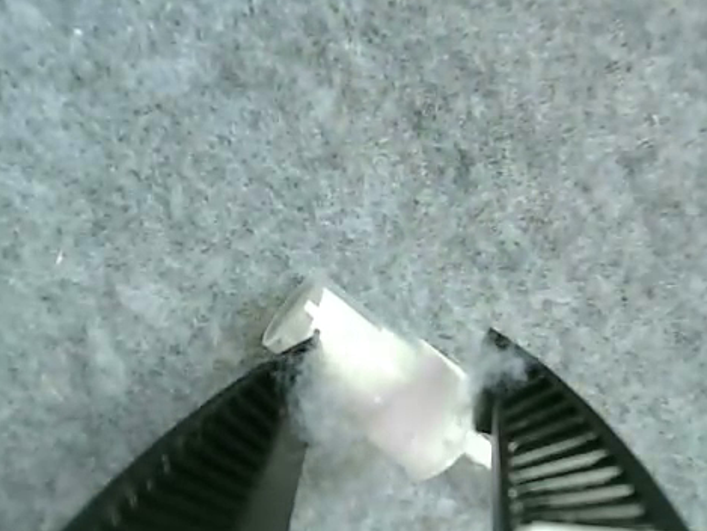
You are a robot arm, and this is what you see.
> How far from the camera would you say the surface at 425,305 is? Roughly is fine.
15 cm.
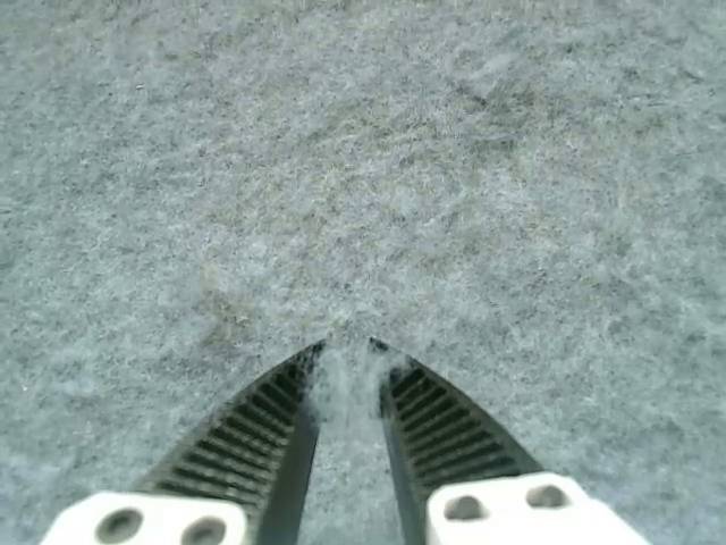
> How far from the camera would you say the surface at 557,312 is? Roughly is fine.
17 cm.
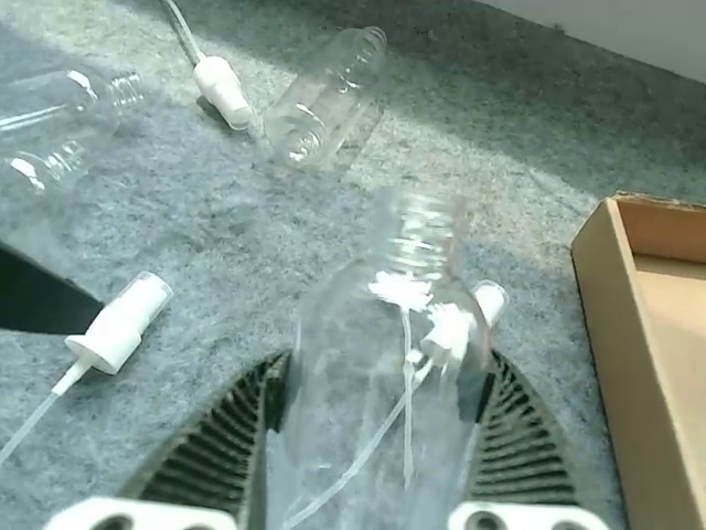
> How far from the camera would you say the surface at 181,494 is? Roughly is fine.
8 cm.
